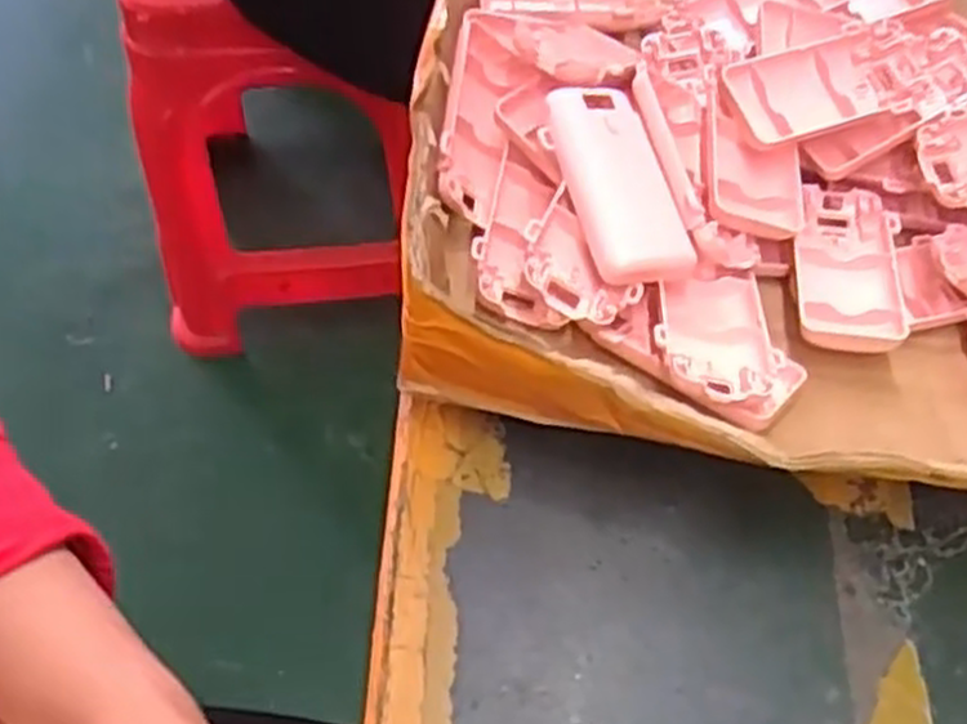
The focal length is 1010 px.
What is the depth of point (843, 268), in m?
0.45
